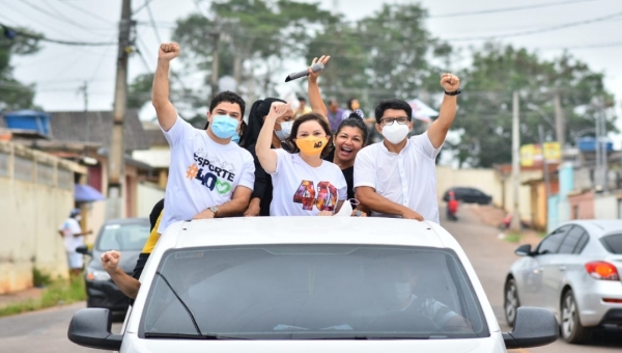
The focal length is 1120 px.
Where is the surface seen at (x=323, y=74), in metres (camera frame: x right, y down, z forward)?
(0.76, -6.02, 65.88)

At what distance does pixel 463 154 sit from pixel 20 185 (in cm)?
5865

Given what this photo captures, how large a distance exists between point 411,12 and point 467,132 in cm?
982

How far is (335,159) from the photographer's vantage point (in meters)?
7.73

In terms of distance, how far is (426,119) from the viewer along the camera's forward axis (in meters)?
12.6

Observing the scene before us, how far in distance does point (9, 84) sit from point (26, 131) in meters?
26.2

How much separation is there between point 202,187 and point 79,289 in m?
15.6

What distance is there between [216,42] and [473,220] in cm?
3039

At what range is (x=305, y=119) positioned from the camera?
6727 millimetres

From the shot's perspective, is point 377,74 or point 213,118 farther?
point 377,74

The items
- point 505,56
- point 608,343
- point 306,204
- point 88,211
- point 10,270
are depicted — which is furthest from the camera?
point 505,56

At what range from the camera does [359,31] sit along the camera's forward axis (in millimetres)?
65062

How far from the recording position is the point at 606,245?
12.1 metres

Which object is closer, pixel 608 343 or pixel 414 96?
pixel 608 343

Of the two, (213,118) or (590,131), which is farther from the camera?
(590,131)

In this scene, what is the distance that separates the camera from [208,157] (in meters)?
6.66

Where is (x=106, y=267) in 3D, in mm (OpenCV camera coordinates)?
(-1031, 457, 5629)

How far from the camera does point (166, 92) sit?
6656 millimetres

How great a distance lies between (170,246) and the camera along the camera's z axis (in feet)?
16.9

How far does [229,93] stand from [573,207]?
44.2 metres

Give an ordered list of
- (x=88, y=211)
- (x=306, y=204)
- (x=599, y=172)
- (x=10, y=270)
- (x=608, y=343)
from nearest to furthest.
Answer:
(x=306, y=204), (x=608, y=343), (x=10, y=270), (x=88, y=211), (x=599, y=172)

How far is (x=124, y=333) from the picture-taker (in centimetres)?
471

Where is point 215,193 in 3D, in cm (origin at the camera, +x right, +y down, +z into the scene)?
(-57, 10, 659)
